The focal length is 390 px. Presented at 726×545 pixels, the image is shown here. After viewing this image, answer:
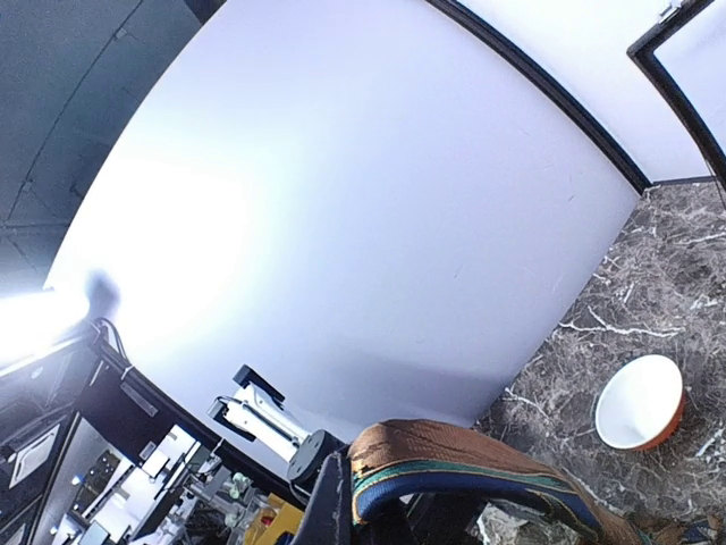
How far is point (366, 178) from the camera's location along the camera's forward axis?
69.5cm

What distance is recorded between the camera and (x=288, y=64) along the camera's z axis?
0.669 metres

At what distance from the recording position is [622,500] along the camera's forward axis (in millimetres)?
310

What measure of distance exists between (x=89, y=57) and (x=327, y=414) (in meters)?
2.256

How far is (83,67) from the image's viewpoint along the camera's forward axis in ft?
5.316

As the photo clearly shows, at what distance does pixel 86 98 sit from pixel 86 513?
331.0cm

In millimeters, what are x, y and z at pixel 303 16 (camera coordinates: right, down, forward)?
(-99, -514, 659)

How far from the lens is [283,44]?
0.665 metres

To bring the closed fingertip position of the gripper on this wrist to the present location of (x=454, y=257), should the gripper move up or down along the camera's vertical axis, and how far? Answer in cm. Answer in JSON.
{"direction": "up", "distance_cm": 8.2}

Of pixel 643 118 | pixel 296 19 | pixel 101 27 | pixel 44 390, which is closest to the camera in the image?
pixel 643 118

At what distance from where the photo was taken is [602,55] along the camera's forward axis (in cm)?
47.6

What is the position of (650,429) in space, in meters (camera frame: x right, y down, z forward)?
(0.343, 0.180, 0.331)

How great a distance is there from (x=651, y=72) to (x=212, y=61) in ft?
2.411

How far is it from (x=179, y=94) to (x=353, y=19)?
0.378 meters

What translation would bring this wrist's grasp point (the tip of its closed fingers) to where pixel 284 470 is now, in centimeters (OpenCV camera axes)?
(-14.8, 37.4, 66.5)

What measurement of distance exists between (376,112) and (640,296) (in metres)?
0.562

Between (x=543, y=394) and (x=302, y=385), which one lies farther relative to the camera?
(x=302, y=385)

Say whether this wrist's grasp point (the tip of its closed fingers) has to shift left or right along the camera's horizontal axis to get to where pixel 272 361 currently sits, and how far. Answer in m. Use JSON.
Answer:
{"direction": "left", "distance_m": 0.155}

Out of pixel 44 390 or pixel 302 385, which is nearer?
pixel 302 385

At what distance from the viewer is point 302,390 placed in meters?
0.733

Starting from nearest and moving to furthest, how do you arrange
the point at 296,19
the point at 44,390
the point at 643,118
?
1. the point at 643,118
2. the point at 296,19
3. the point at 44,390

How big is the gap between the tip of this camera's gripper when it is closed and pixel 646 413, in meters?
0.447

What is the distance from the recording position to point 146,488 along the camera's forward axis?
3029mm

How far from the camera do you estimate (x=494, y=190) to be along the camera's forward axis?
2.293 ft

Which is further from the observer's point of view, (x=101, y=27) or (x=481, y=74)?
(x=101, y=27)

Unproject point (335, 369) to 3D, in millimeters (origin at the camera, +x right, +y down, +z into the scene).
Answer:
(-33, 185, 729)

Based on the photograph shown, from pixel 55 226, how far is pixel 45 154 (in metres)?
0.574
